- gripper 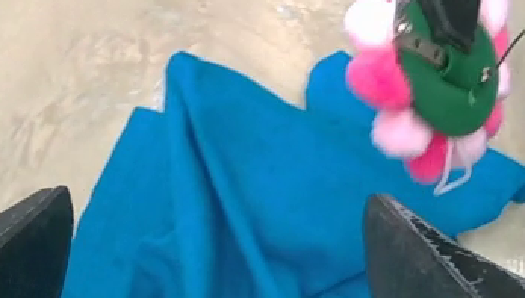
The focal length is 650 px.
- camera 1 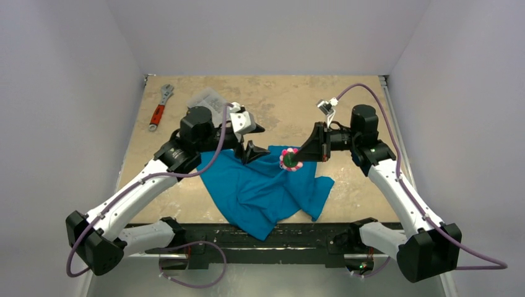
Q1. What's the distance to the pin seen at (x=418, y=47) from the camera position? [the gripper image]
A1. 18.2 cm

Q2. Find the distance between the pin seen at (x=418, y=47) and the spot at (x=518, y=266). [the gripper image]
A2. 31.6 cm

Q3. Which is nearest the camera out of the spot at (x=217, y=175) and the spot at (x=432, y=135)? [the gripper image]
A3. the spot at (x=432, y=135)

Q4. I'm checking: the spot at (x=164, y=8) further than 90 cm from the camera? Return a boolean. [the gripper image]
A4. false

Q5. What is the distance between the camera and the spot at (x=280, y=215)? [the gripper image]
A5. 41.3 cm

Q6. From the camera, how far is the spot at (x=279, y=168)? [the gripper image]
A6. 41.8 cm

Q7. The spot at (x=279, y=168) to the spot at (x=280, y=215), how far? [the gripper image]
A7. 2.9 cm

